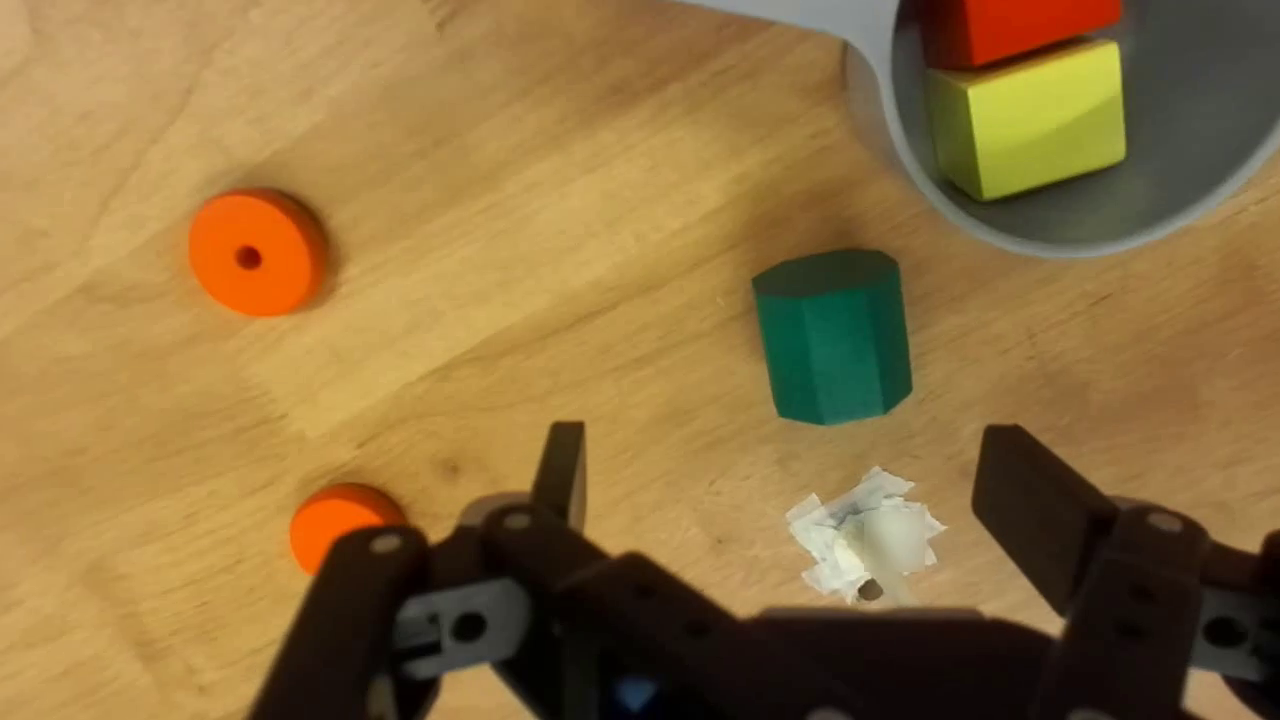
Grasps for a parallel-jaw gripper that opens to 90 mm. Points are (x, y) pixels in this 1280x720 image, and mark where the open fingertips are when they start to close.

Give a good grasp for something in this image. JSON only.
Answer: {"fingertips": [[719, 343], [926, 302]]}

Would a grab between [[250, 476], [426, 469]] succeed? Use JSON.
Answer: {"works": false, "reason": "slips"}

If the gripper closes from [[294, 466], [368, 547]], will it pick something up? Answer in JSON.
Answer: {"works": true}

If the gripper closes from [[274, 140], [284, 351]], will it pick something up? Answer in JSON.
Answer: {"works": true}

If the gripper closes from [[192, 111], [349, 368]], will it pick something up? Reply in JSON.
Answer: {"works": true}

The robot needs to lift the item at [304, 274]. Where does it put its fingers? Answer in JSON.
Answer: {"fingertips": [[211, 153], [316, 341]]}

